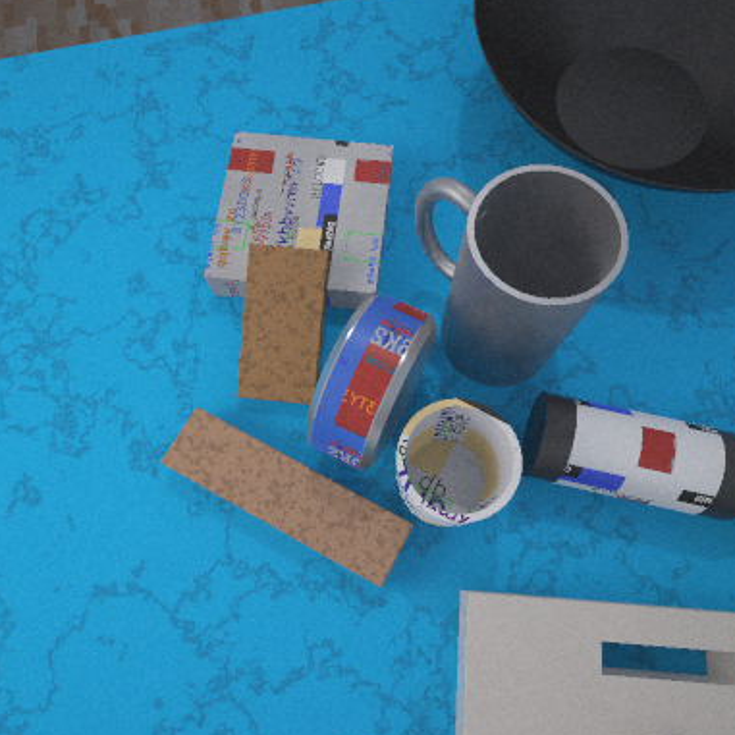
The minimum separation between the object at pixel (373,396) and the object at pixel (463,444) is 0.8 cm.
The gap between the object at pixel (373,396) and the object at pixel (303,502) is 1.3 cm.
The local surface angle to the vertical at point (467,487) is 90 deg.
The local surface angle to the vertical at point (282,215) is 90 deg.
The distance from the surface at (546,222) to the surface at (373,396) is 12.6 cm.
